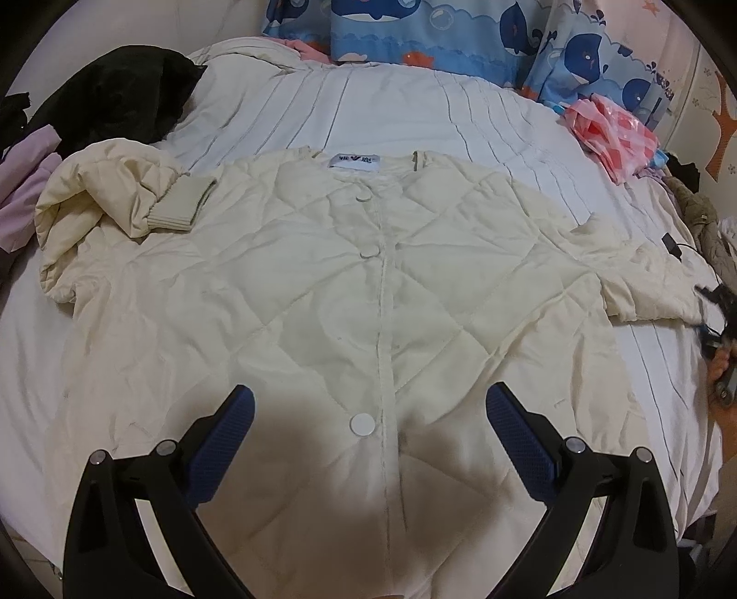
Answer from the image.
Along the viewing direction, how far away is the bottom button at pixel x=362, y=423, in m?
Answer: 0.162m
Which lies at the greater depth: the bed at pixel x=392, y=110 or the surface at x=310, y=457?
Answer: the bed at pixel x=392, y=110
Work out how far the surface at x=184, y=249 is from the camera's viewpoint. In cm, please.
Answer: 21.6cm
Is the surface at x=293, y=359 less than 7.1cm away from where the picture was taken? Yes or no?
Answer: no
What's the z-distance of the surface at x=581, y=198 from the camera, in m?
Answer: 0.340m
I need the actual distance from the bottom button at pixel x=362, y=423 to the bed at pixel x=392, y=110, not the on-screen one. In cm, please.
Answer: 54.7cm
